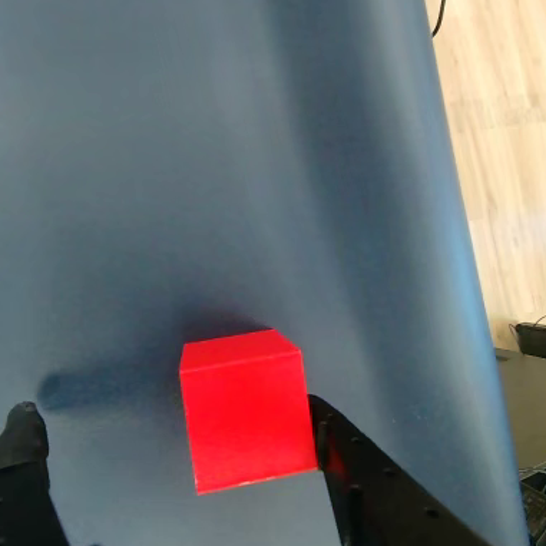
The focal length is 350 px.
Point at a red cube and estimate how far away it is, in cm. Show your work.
Pixel: (245, 387)
Edge pixels: (187, 419), (307, 401)
Size in pixels = sqrt((307 - 187)^2 + (419 - 401)^2) = 121 px
Real size: about 3.6 cm
Distance from the camera = focal length * real size / size in pixels = 350 * 3.6 / 121 = 10.4 cm
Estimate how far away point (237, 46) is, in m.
0.14
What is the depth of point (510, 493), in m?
0.17
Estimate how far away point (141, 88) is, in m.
0.13
